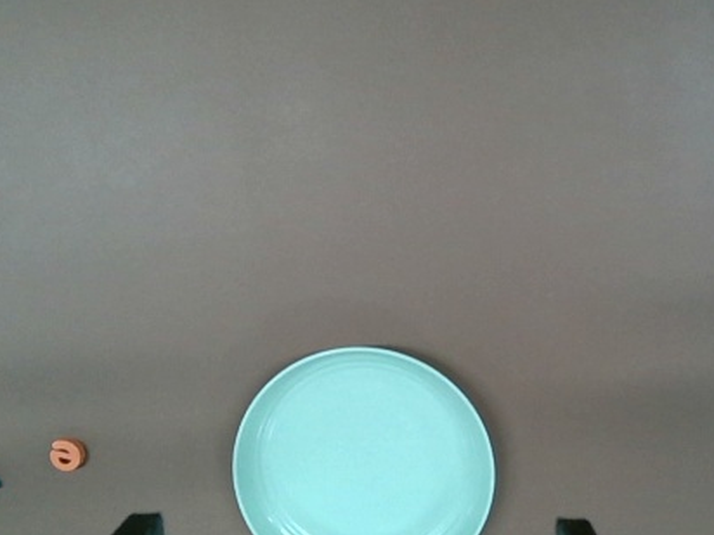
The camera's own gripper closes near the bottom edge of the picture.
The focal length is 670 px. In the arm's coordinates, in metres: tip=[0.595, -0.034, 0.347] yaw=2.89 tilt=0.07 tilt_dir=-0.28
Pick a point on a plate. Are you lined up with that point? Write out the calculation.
Plate: pixel (364, 456)
Spot straight below the gripper: (422, 316)
Error right in the picture ≈ -0.046 m
Error up in the picture ≈ -0.111 m
Picture right, in the arm's axes = (cos(yaw), sin(yaw)) = (cos(2.89), sin(2.89)) = (-0.969, 0.249)
Picture up, in the arm's axes = (-sin(yaw), cos(yaw)) = (-0.249, -0.969)
Move = error right × picture right + error up × picture up = -0.046 × (-0.969, 0.249) + (-0.111) × (-0.249, -0.969) = (0.072, 0.096) m
New position = tip + move = (0.595, -0.034) + (0.072, 0.096) = (0.667, 0.062) m
Length of the move = √(0.072² + 0.096²) = 0.120 m
Lined up (within 0.02 m)? 0.120 ≥ 0.02, so no
